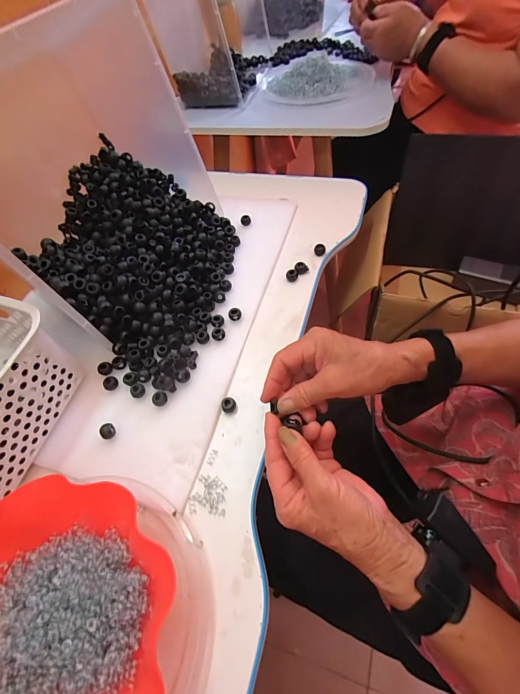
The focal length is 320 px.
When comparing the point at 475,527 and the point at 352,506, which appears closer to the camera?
the point at 352,506

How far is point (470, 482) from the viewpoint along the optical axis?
32.0 centimetres

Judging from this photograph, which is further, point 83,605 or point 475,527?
point 475,527

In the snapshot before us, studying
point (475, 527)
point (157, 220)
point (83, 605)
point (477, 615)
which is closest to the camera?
point (477, 615)

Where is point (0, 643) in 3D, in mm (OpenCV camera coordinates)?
(-218, 249, 271)

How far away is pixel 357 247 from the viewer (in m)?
0.650

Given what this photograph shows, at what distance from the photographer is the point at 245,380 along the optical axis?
1.316 ft

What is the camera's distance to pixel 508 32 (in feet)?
1.793

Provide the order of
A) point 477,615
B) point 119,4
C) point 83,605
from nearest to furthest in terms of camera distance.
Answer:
point 477,615 → point 83,605 → point 119,4

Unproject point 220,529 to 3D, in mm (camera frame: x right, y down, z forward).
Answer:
(-39, 179, 317)

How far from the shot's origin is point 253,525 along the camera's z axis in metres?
0.321

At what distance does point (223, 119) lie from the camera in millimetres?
667

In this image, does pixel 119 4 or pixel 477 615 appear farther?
pixel 119 4

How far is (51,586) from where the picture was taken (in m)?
0.286

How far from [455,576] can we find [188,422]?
0.925 ft

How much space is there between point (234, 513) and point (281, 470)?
0.259 ft

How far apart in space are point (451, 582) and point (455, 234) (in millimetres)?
640

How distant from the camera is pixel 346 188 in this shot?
60.1cm

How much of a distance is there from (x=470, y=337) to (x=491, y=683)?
0.859 feet

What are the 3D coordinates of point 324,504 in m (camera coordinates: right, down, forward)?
(0.051, 0.124, 0.254)

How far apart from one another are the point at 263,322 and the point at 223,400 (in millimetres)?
127

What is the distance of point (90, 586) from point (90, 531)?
52 mm

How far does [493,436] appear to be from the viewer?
35.7cm
